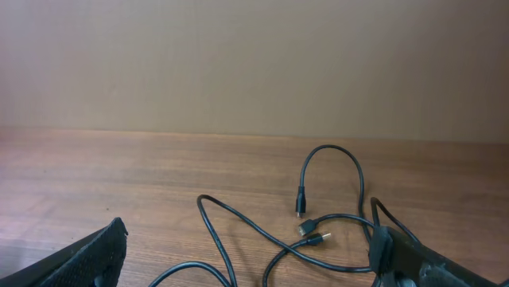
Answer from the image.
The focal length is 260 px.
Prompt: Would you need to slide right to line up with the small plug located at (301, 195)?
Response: Yes

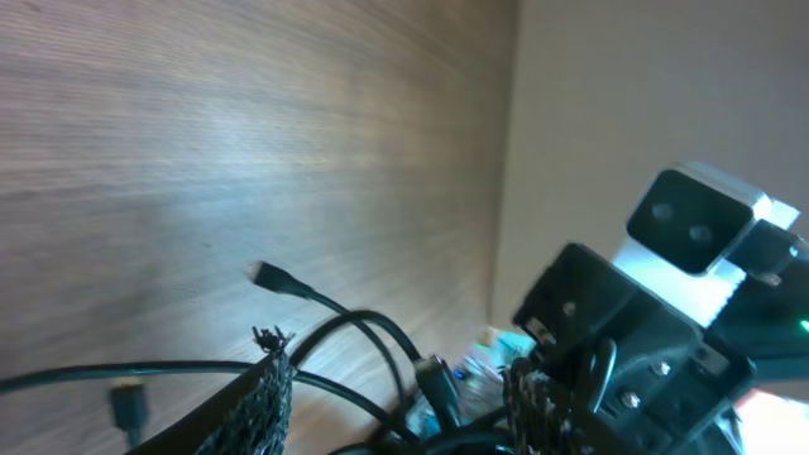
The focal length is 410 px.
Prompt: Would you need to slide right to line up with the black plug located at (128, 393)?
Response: No

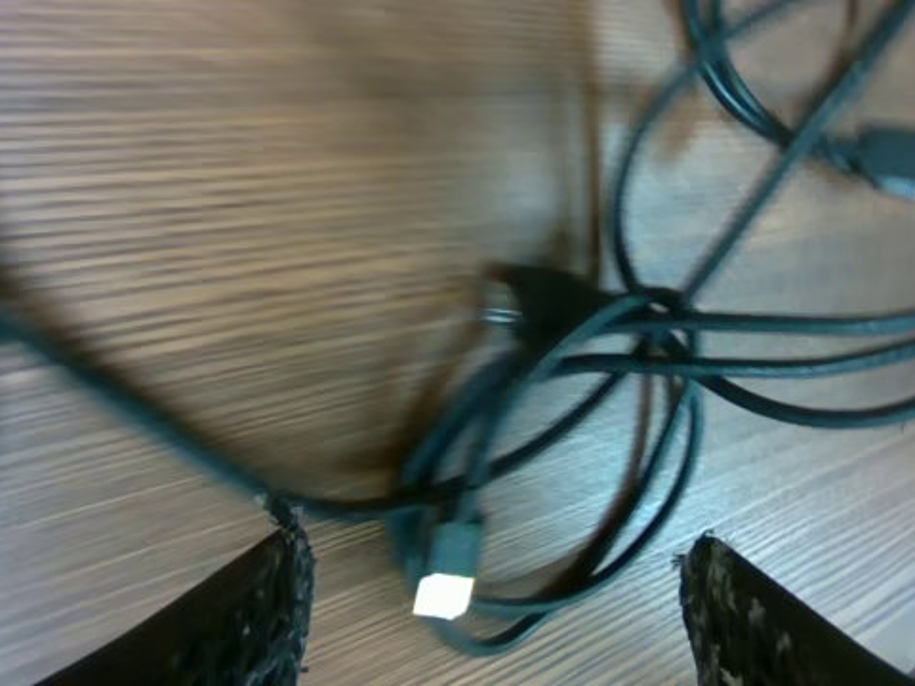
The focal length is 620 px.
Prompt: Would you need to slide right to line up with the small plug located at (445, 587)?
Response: No

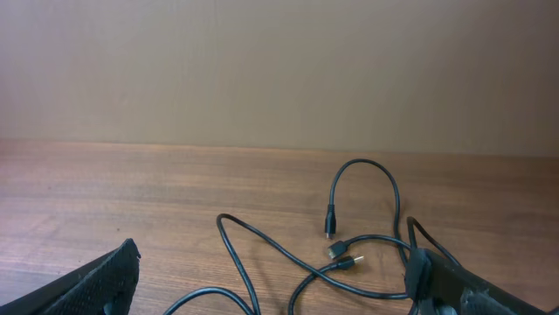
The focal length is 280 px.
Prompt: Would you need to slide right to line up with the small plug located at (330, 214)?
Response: Yes

